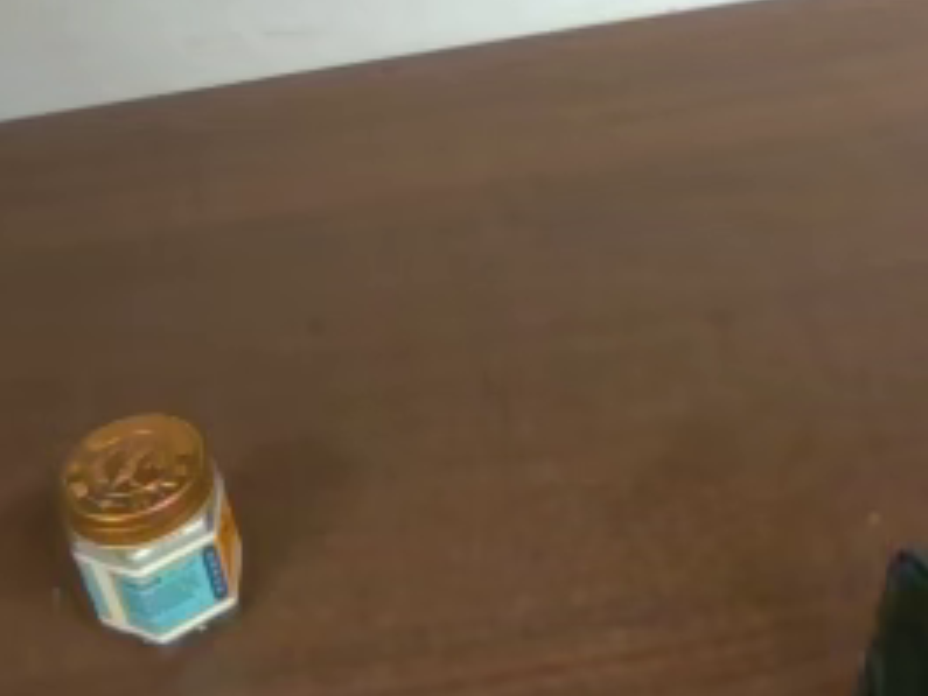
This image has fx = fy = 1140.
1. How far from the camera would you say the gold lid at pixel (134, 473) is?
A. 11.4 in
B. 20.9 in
A
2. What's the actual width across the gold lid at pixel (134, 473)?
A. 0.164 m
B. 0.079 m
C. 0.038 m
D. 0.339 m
C
